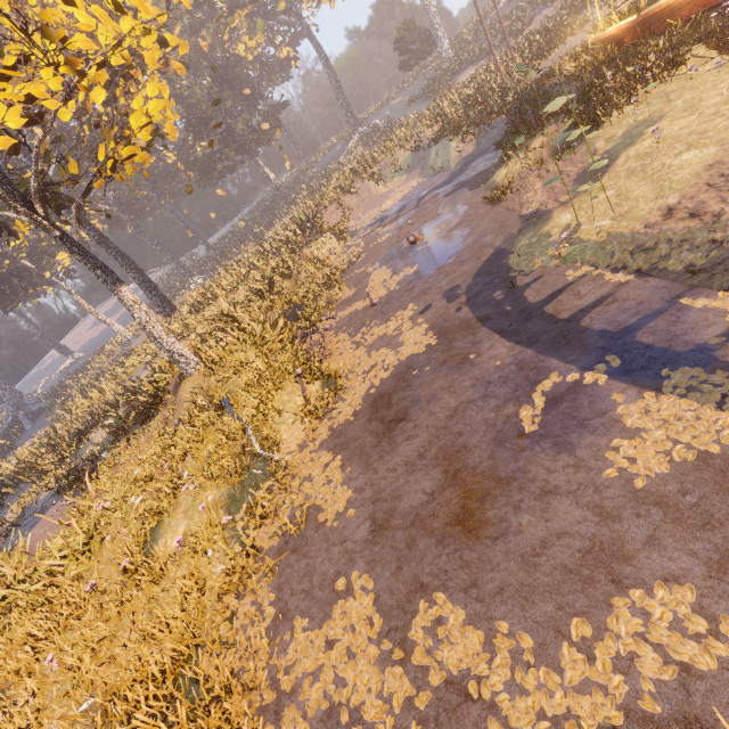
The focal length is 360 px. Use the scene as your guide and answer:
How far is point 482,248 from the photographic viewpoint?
33.7 feet

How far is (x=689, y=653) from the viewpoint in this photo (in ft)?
9.14

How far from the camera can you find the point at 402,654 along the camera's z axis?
391 centimetres

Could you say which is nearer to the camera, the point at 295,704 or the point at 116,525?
the point at 295,704

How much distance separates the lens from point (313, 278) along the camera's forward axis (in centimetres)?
1942

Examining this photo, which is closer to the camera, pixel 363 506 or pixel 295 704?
pixel 295 704

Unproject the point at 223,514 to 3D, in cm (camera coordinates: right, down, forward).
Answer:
(-282, 300, 730)

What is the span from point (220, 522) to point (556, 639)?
19.1 feet

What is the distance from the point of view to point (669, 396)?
4.29m

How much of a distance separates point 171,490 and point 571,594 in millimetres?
8304

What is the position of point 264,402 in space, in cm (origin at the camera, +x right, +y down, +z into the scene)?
(-251, 96, 918)

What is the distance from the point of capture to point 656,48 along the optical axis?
10.4m

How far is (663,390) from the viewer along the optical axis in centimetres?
438

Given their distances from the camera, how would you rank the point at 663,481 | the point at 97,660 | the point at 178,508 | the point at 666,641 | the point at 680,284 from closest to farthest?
the point at 666,641, the point at 663,481, the point at 680,284, the point at 97,660, the point at 178,508

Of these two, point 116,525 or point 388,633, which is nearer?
point 388,633

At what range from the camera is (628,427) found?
14.1ft

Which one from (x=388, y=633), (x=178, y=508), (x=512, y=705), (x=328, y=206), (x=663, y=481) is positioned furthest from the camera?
(x=328, y=206)

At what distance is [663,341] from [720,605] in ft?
10.5

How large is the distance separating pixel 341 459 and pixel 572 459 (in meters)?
3.98

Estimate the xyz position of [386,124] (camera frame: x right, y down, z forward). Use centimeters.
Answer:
(242, -2609, 3966)

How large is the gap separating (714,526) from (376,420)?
194 inches

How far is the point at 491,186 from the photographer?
45.0ft

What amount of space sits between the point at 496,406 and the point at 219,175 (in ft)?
170
